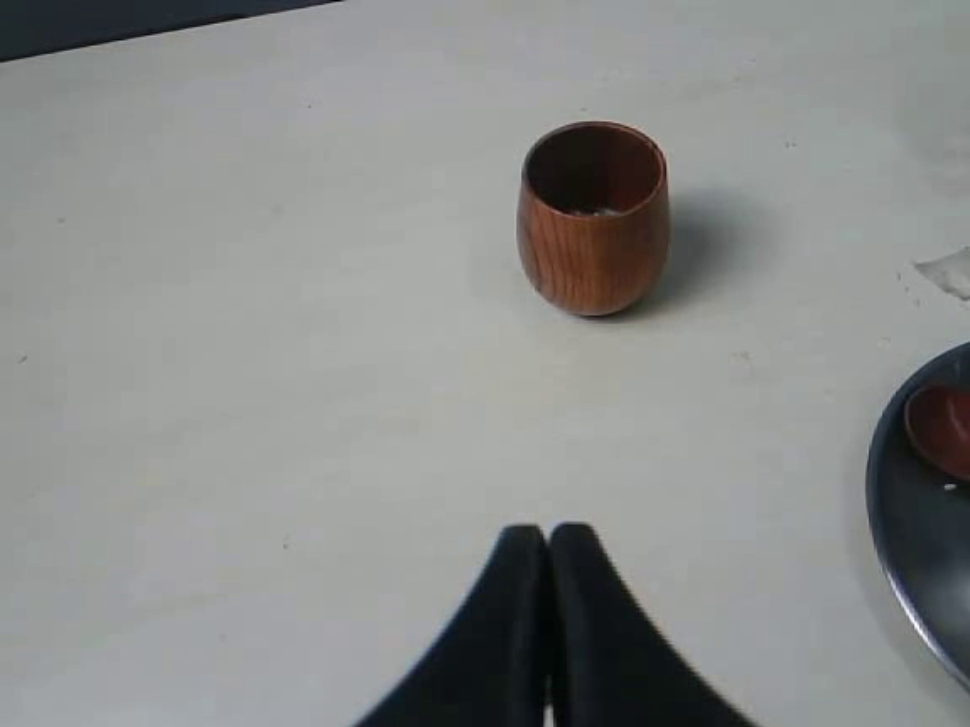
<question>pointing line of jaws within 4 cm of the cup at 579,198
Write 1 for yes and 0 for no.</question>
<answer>1</answer>
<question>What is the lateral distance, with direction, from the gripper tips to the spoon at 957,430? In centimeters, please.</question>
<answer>In the left-right direction, the spoon at 957,430 is displaced from the claw by 18 cm right.</answer>
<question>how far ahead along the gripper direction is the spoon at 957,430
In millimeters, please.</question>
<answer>Looking down the gripper's axis, the fingertips are behind the spoon at 957,430 by 231 mm.</answer>
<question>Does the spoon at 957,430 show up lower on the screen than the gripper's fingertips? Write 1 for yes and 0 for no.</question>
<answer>0.</answer>
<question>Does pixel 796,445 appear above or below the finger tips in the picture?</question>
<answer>In the picture, pixel 796,445 is above the finger tips.</answer>
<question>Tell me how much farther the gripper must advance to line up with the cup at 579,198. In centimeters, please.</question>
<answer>Counting only the direction the gripper points, the cup at 579,198 is ahead of the jaw tips by 33 cm.</answer>
